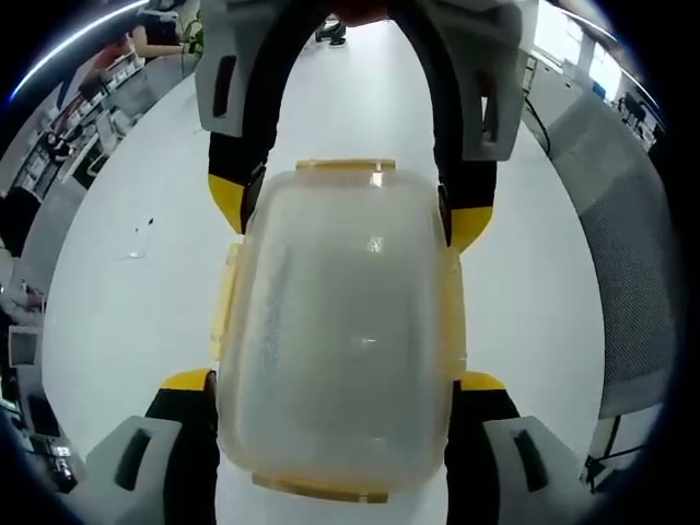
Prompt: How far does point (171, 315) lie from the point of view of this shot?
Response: 18.4 centimetres

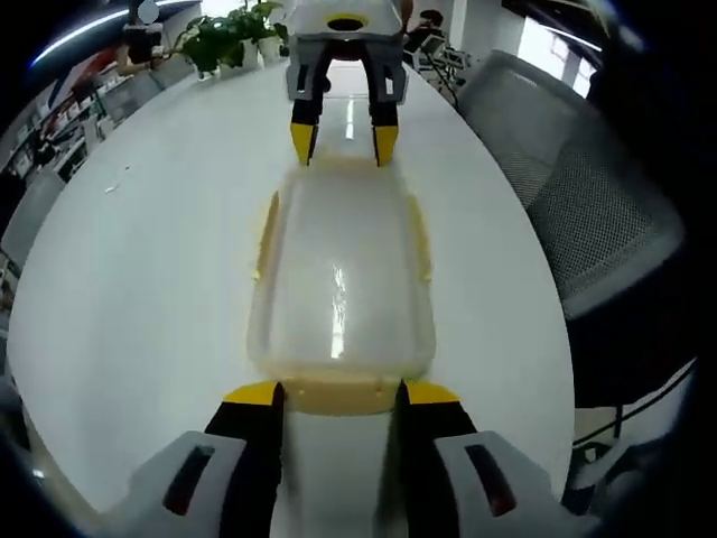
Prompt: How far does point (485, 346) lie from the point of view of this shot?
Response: 13.6 centimetres

